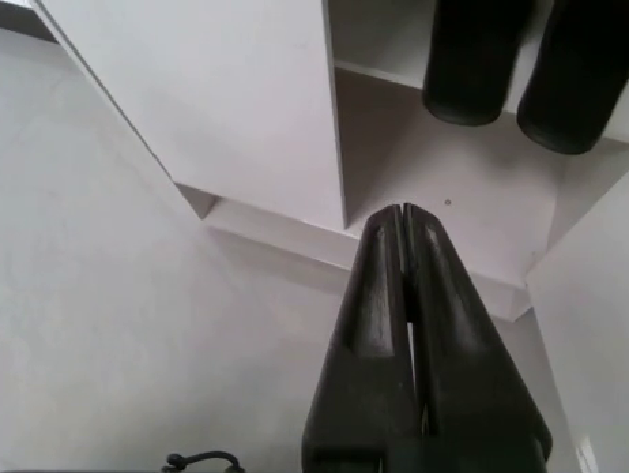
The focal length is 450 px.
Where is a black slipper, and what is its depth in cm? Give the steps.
Pixel: (598, 29)
Edge pixels: (540, 53), (625, 83)
Size in pixels = √((625 - 540)² + (83 - 53)²) = 90 px
Actual size ≈ 7.9 cm
Distance from the camera = focal length · actual size / size in pixels = 450 · 7.9 / 90 = 39.5 cm
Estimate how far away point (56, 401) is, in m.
0.744
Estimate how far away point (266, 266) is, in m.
0.789
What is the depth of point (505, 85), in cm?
43.1
